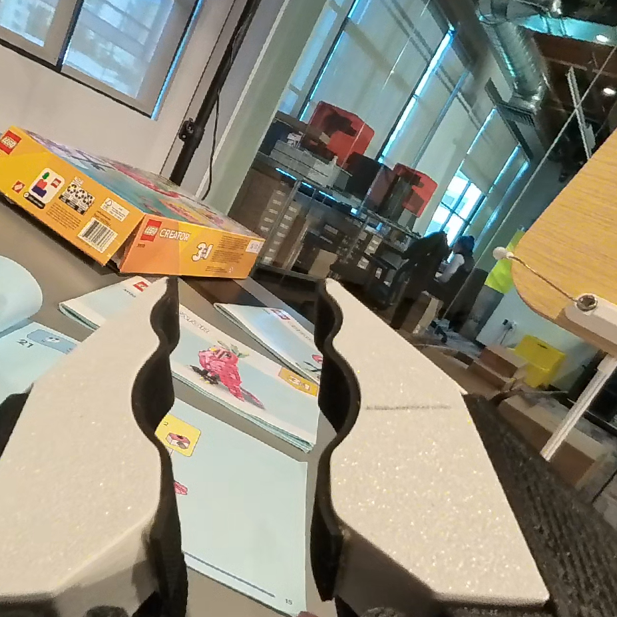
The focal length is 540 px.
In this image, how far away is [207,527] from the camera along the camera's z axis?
0.233 metres

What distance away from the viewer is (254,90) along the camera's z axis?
354.1 centimetres

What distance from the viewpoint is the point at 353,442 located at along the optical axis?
0.084m

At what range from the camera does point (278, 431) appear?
0.355 m

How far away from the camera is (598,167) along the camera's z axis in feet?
1.419

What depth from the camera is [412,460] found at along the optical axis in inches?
3.23

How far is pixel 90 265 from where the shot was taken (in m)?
0.461

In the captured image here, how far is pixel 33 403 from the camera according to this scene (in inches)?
3.40

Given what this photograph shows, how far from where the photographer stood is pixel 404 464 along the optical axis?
0.266 feet
